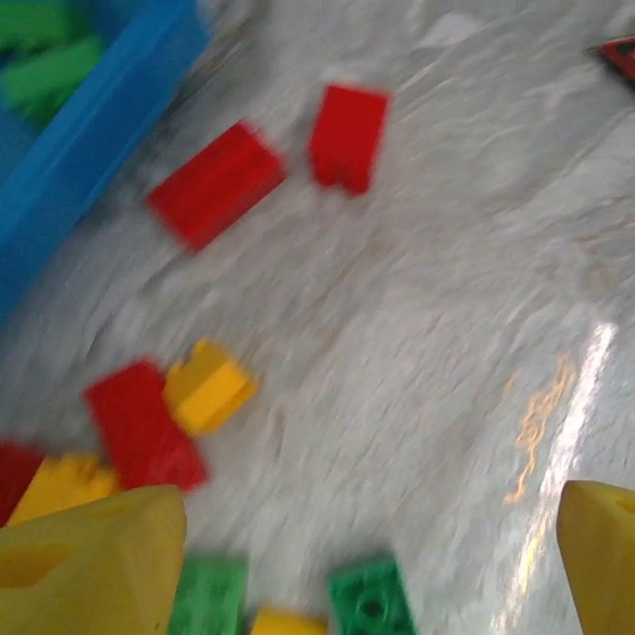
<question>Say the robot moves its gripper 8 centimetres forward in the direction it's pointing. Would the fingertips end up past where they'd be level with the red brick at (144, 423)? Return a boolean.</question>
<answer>False</answer>
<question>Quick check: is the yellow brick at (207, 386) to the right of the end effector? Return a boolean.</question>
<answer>False</answer>
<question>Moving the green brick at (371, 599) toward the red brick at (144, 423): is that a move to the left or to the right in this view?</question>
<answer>Left</answer>
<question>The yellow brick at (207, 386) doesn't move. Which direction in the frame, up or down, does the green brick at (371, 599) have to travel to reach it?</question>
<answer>Up</answer>
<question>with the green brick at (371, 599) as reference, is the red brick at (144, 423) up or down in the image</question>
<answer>Up</answer>
